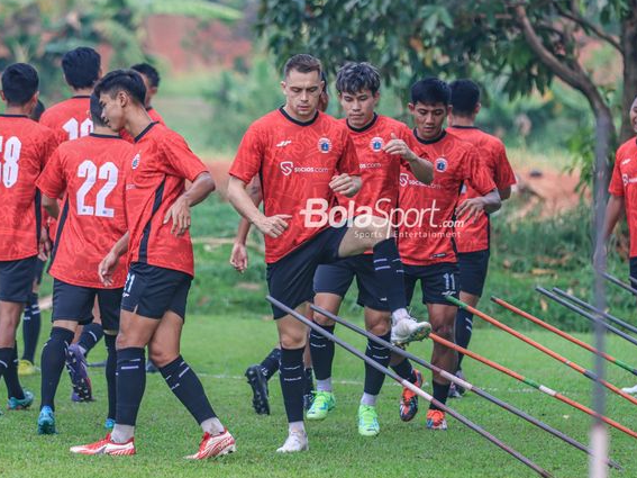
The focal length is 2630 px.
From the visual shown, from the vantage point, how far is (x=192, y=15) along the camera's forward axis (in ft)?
203

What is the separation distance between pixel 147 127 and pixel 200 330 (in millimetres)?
12275

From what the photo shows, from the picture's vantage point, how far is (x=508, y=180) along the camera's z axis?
61.9 feet

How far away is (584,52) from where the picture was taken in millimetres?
56923

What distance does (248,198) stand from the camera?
1415cm

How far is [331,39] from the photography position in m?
28.5

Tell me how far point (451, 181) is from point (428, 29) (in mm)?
8768

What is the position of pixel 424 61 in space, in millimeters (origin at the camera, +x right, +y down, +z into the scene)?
(1151, -1934, 28650)

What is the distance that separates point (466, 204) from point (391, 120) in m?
0.72

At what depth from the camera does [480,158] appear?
16.9 meters

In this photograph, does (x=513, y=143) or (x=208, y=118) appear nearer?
(x=513, y=143)

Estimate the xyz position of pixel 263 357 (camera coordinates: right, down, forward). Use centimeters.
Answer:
(-48, 102, 2274)

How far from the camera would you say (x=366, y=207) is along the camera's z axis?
16045 millimetres

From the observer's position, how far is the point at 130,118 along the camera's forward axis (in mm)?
14074

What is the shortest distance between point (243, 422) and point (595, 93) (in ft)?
44.9

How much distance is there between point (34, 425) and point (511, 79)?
1453cm

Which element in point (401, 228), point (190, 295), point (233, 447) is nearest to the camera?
point (233, 447)

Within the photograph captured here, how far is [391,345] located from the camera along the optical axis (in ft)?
45.1

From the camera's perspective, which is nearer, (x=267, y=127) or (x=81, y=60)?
(x=267, y=127)

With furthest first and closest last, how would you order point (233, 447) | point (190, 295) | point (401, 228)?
point (190, 295) > point (401, 228) > point (233, 447)

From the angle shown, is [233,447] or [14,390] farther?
[14,390]

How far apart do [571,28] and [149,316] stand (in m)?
17.9

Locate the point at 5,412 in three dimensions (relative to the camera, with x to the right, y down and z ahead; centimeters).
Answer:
(-200, 110, 1682)
